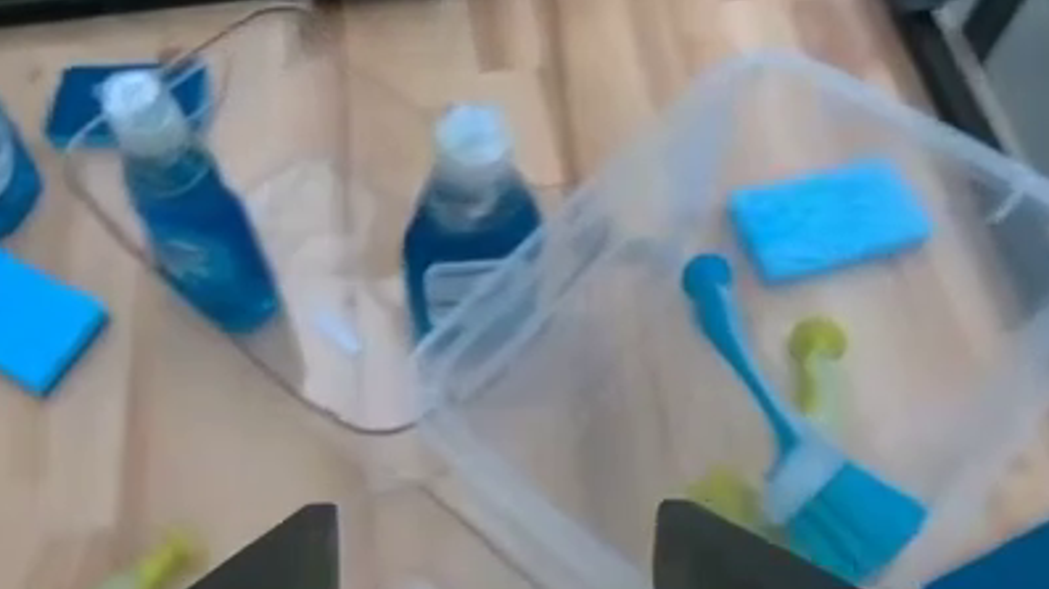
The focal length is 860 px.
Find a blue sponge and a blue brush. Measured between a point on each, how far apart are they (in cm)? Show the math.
Blue sponge: pixel (833, 217), depth: about 51.4 cm
Blue brush: pixel (849, 516), depth: about 28.1 cm
Gap across the image: about 18.1 cm
Depth gap = 51.4 - 28.1 = 23.3 cm
Distance = sqrt(gap across the image^2 + depth gap^2) = sqrt(18.1^2 + 23.3^2) = 29.5 cm
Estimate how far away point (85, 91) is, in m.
0.609
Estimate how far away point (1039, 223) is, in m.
0.352
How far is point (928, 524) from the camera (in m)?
0.291
